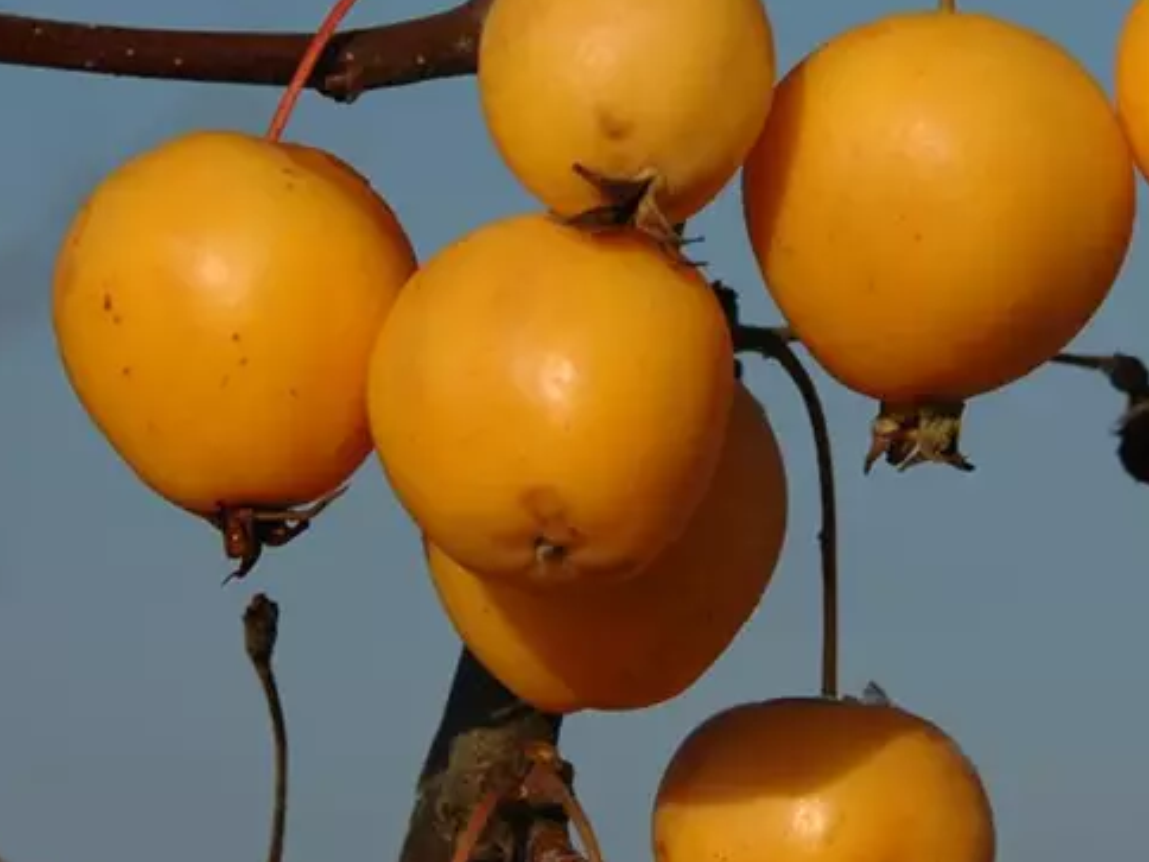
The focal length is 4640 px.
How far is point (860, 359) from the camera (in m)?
0.286
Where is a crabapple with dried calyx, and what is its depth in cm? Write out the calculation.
Location: (938, 210)
Opposite edges: (886, 452), (972, 15)
Size in pixels = √((972 - 886)² + (452 - 15)²) = 445 px
Actual size ≈ 2.7 cm
Distance = focal length · actual size / size in pixels = 4640 · 2.7 / 445 = 28.2 cm
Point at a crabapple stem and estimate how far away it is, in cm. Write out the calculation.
Location: (827, 483)
Opposite edges: (779, 331), (836, 696)
Size in pixels = √((836 - 779)² + (696 - 331)²) = 369 px
Actual size ≈ 2.6 cm
Distance = focal length · actual size / size in pixels = 4640 · 2.6 / 369 = 32.7 cm
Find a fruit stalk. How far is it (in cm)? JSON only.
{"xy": [347, 5], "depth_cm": 31.1}
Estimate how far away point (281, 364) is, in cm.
28.4
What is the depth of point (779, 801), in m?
0.309
